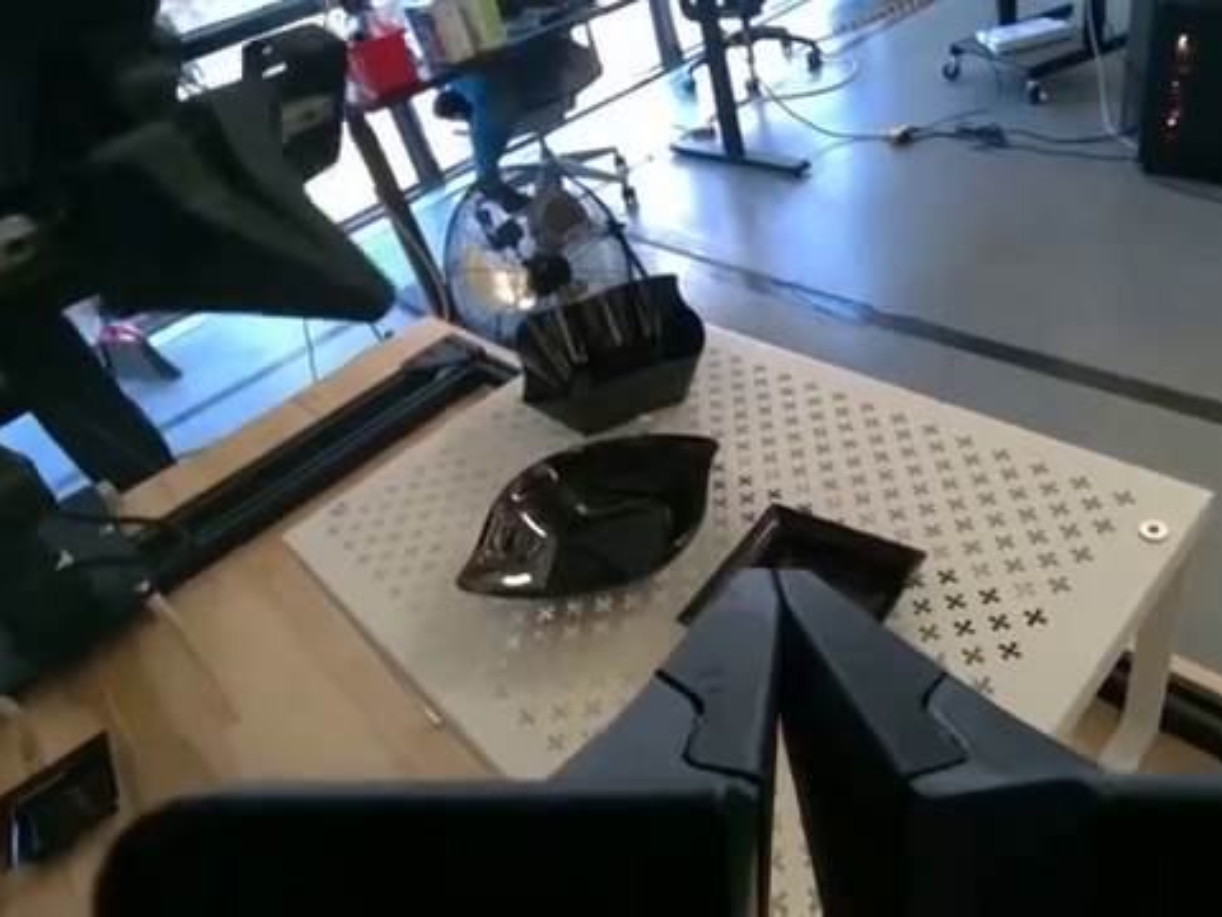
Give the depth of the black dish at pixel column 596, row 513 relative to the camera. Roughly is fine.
31 centimetres

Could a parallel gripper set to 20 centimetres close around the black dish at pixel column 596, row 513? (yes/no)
Yes

